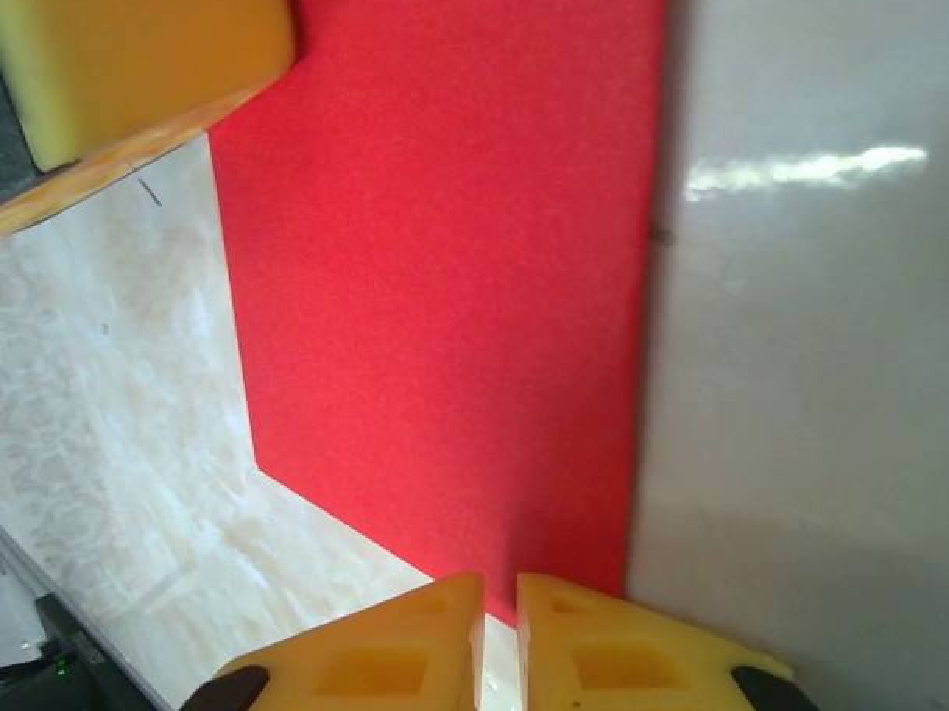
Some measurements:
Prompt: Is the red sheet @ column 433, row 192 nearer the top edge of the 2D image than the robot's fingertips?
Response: Yes

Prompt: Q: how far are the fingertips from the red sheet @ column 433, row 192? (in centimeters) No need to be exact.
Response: Around 6 centimeters

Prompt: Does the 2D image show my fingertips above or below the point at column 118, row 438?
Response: Below

